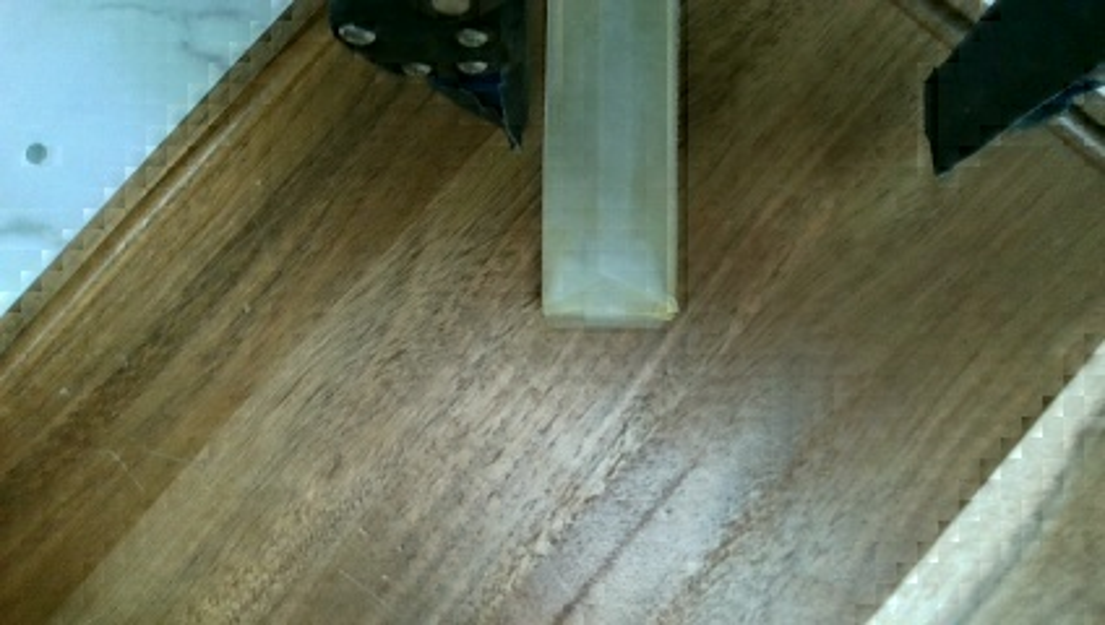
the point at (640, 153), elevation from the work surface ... 3.0 cm.
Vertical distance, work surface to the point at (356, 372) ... 0.0 cm.
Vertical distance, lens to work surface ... 21.6 cm.
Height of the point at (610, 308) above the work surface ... 2.8 cm.
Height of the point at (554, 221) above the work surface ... 2.8 cm.
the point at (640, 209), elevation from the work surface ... 2.9 cm.
